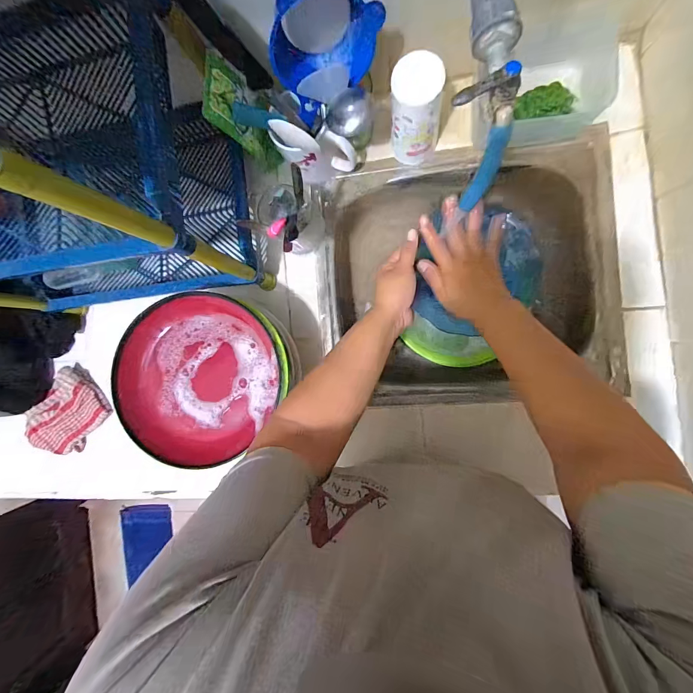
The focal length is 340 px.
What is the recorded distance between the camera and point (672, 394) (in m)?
0.469

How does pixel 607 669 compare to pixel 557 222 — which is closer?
pixel 607 669

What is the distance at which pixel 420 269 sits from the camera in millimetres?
476

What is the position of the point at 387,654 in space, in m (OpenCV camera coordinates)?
(0.022, 0.166, 0.181)

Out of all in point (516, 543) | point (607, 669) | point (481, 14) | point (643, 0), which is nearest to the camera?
point (607, 669)

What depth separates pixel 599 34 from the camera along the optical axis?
0.416m

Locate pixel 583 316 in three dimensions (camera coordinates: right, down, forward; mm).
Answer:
(359, -45, 509)

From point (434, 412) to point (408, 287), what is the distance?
0.208 m

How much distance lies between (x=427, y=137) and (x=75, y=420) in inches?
29.97

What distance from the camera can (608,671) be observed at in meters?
0.165

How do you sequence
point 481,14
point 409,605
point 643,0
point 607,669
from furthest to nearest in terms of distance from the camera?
1. point 643,0
2. point 481,14
3. point 409,605
4. point 607,669

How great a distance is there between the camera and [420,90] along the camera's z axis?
0.398m

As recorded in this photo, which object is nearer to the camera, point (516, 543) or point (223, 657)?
point (223, 657)

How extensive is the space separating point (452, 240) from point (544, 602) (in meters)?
0.402

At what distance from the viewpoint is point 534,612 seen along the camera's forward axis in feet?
0.649

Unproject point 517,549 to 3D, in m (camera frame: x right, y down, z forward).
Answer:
(0.123, 0.146, 0.241)

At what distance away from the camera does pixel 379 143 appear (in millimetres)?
537

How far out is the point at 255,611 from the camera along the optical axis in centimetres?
18.9

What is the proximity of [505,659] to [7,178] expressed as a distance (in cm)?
37.1

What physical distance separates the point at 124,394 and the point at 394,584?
0.413m

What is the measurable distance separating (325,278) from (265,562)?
1.381 feet

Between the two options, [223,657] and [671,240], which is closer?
[223,657]

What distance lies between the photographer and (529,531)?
0.843 ft
